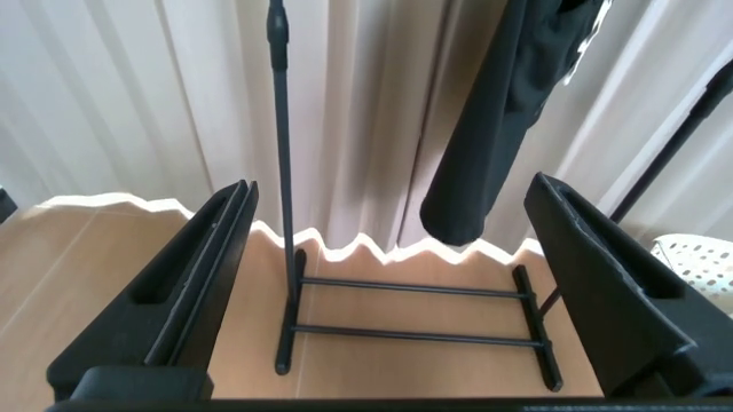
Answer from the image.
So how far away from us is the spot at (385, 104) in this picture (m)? 0.982 m
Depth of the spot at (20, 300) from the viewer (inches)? 43.2 in
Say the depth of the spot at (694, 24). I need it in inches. 32.8 in
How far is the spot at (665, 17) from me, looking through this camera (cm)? 83.5 cm
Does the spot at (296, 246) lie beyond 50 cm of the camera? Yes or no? yes
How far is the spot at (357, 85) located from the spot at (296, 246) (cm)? 63.3 cm
